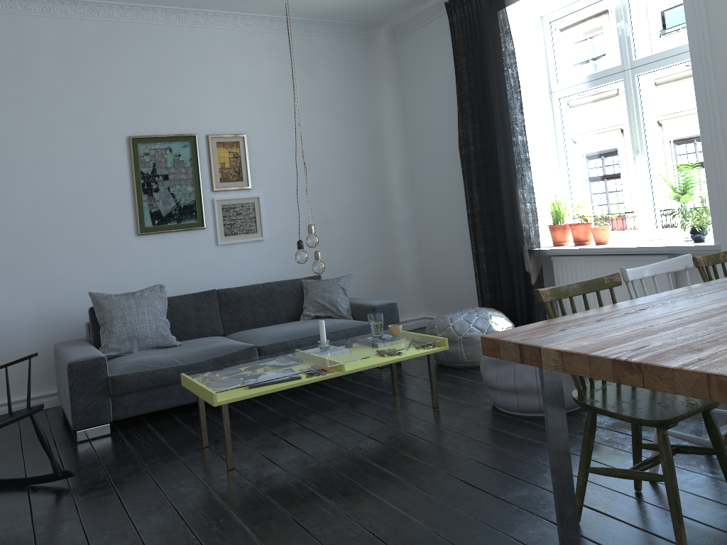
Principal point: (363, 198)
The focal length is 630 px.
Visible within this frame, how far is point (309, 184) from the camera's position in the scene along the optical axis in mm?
5898

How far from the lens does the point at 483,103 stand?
206 inches

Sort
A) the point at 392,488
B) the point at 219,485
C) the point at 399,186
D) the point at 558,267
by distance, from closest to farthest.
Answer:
the point at 392,488
the point at 219,485
the point at 558,267
the point at 399,186

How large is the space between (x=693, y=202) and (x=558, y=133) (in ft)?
4.30

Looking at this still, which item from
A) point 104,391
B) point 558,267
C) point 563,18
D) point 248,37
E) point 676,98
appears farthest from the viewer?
point 248,37

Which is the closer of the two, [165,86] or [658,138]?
[658,138]

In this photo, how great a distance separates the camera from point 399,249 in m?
6.34

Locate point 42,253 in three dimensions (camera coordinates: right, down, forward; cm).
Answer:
(-242, 42, 472)

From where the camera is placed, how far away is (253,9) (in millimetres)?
5522

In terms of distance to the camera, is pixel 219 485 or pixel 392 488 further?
pixel 219 485

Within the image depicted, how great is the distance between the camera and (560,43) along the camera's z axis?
209 inches

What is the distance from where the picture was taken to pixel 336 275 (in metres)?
5.96

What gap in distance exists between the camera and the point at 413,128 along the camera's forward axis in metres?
6.38

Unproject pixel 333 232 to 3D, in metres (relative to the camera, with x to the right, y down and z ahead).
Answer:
(-0.29, 0.33, 5.98)

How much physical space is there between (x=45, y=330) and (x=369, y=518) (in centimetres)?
334

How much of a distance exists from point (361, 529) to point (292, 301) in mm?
3010

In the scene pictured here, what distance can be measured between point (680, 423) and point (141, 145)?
168 inches

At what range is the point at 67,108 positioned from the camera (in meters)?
4.89

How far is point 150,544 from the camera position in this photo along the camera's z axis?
2.35m

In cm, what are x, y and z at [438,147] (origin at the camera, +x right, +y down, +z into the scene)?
(72, -49, 605)

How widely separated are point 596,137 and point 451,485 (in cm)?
335

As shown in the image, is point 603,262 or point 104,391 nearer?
point 104,391

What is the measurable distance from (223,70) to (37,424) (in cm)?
338
